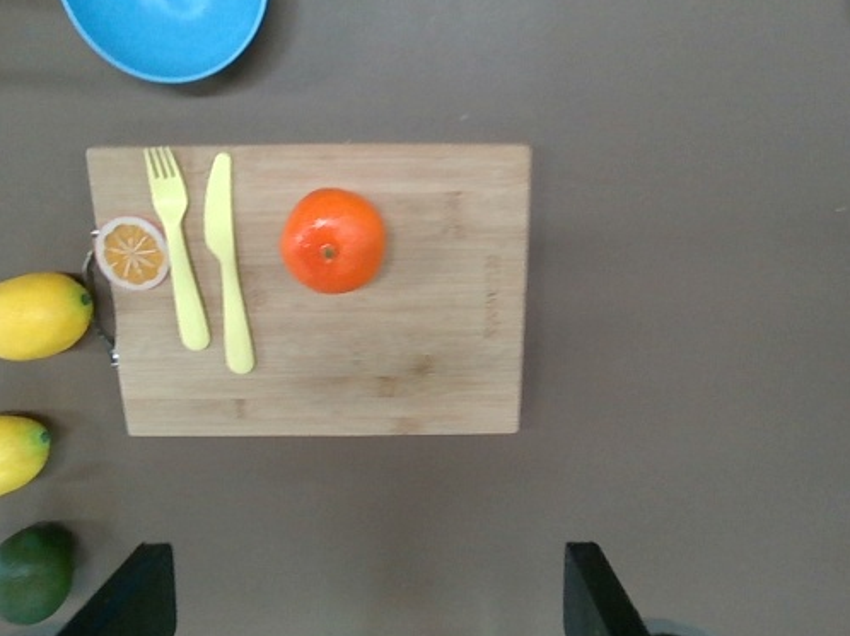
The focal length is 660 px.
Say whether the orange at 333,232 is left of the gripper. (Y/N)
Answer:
Y
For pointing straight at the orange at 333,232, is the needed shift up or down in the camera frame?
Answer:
Up
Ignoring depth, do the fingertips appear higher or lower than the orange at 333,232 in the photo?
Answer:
Lower
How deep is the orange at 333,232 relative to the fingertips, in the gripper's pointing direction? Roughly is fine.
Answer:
About 30 centimeters
